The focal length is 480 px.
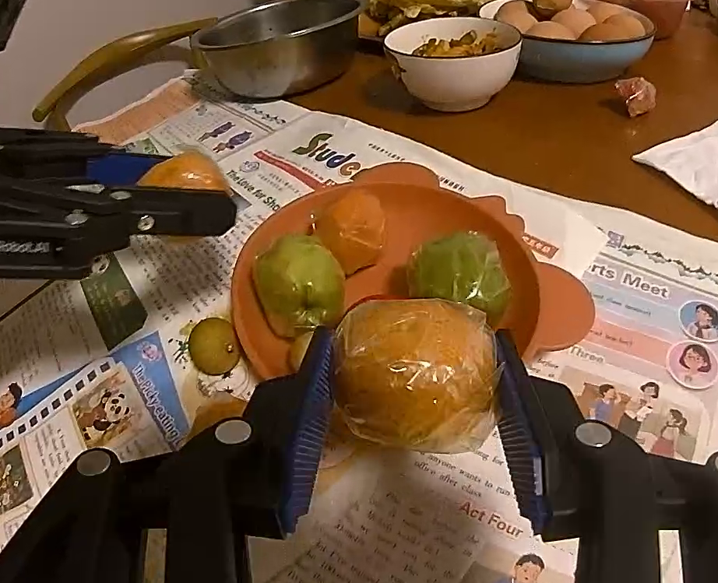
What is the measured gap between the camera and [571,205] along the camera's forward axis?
26.4 cm

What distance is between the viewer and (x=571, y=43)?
0.330m

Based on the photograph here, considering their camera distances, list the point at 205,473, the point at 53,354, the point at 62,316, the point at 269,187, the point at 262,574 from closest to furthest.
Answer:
the point at 205,473, the point at 262,574, the point at 53,354, the point at 62,316, the point at 269,187

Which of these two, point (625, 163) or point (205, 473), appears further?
point (625, 163)

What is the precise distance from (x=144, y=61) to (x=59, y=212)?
1.109 metres

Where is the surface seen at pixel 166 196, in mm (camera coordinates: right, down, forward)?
(-72, -33, 163)

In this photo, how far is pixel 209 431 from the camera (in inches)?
3.20

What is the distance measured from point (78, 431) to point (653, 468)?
244 millimetres

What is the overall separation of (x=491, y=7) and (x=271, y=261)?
0.403 m

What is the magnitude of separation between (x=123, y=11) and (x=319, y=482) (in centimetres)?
117.2

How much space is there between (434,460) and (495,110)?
29.5cm

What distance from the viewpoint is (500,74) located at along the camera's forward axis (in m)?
0.327

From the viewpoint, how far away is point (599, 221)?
0.816ft

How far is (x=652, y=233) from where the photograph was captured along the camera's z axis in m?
0.236

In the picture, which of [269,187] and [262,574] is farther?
[269,187]

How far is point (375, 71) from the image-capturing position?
455mm

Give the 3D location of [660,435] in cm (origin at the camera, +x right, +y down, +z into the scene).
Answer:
(12.0, 6.4, 16.1)

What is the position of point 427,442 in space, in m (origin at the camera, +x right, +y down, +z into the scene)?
(0.015, 0.035, 0.104)

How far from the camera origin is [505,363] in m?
0.105

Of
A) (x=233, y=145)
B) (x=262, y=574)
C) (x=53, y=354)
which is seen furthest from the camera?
(x=233, y=145)

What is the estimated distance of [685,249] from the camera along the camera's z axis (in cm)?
22.3

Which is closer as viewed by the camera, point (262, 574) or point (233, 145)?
point (262, 574)

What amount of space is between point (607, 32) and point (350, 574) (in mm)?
464
